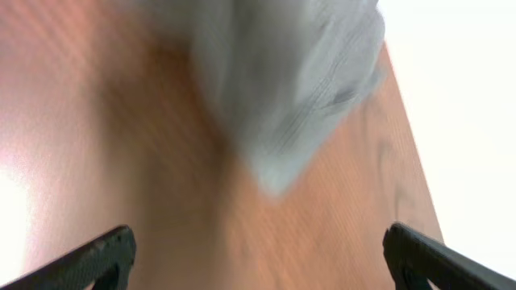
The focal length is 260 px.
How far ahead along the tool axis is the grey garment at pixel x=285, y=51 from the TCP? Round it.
Roughly 0.17m.
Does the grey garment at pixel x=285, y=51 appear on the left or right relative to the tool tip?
The answer is right.
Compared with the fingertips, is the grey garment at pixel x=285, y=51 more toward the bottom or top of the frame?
The grey garment at pixel x=285, y=51 is closer to the top edge than the fingertips.
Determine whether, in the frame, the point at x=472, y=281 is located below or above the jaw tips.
In the frame, the point at x=472, y=281 is below the jaw tips.
